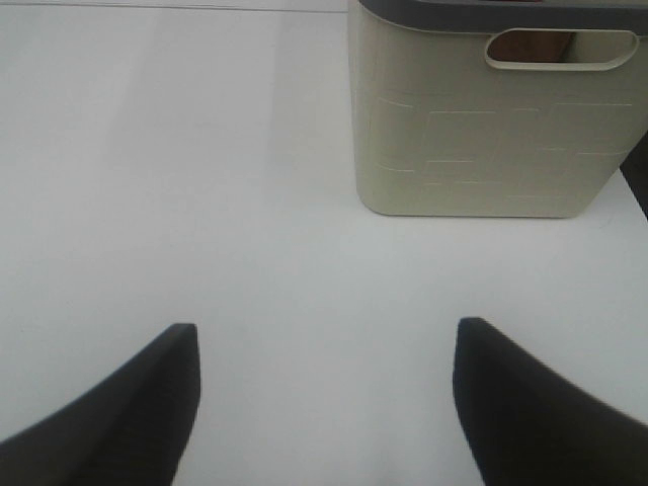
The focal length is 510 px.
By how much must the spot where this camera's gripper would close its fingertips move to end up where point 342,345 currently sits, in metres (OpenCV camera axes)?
(0.014, 0.060, 0.265)

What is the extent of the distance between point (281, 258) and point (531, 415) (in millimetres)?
358

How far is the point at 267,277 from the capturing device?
1.386 feet

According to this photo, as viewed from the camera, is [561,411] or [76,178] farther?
[76,178]

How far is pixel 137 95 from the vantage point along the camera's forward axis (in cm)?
56.7

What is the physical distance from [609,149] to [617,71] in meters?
0.079

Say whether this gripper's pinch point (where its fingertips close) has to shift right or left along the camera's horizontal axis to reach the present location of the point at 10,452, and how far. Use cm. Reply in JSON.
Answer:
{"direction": "left", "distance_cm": 4.2}

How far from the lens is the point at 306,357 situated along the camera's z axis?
14.92 inches

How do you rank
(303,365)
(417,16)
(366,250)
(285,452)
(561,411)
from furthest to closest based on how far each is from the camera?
(366,250), (303,365), (285,452), (417,16), (561,411)

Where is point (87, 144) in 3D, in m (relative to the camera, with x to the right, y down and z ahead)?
(-0.239, -0.082, 0.516)

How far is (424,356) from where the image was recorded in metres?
0.382

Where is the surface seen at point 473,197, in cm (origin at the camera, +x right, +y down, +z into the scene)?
(13.0, -2.4, 44.2)

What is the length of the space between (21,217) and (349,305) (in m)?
0.302

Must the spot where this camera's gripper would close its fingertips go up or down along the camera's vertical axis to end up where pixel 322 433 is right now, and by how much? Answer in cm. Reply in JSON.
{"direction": "down", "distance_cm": 11.0}

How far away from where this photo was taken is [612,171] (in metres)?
0.416

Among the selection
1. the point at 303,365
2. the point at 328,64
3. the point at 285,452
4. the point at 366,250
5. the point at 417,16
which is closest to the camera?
the point at 417,16

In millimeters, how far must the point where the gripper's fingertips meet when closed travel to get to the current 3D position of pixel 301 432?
250

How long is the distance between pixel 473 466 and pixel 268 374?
15.1 centimetres

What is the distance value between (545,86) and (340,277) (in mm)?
209

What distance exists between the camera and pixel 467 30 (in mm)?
301

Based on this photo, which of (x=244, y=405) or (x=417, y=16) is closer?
(x=417, y=16)

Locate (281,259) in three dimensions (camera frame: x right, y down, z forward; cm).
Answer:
(-3.6, 2.9, 43.4)

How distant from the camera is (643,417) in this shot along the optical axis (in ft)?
1.180

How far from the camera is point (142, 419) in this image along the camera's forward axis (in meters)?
0.084

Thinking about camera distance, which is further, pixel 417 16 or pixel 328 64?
pixel 328 64

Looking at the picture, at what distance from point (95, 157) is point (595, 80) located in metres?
0.439

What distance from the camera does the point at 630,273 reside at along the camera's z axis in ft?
1.432
